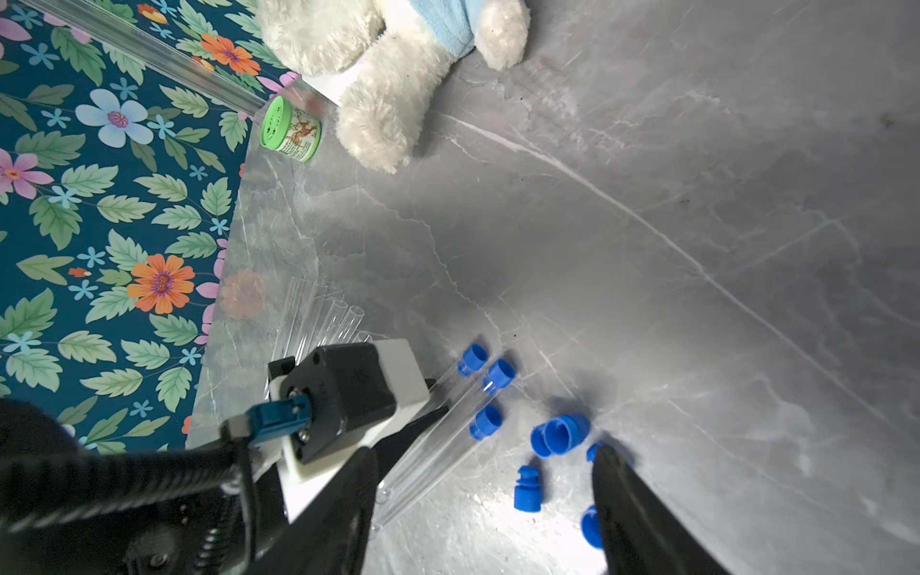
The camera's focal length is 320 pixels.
The test tube at (487, 422): still ahead of the fingertips after they advance 20 centimetres in the direction they face? Reply YES or NO. NO
What is the current distance between the fingertips and the blue stopper at (528, 496)? Say it as you would aloud. Eleven centimetres
Hey, is the hand aimed at the test tube at (487, 422) to within about 4 centimetres? Reply YES or NO. NO
